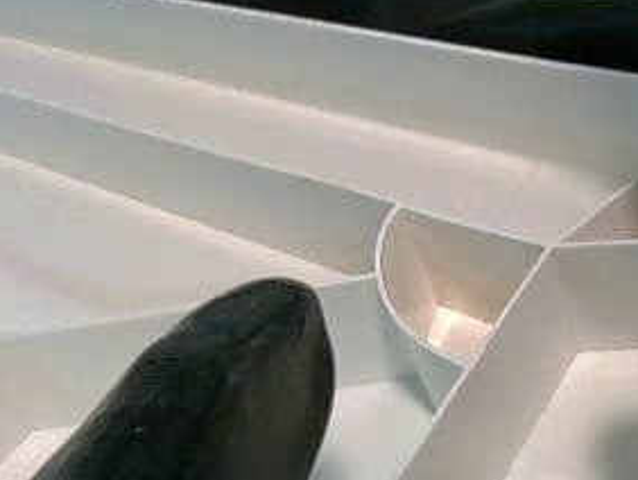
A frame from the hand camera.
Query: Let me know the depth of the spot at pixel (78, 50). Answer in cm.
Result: 30.3cm
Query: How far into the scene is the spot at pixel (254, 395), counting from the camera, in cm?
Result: 8.1cm
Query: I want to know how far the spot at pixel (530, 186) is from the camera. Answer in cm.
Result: 19.8cm
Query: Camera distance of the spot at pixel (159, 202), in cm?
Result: 23.3cm
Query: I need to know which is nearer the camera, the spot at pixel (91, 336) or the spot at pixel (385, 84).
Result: the spot at pixel (91, 336)
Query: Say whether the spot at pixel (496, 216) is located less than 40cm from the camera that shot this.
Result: yes
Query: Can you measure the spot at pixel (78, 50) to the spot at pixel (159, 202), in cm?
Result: 9.4cm
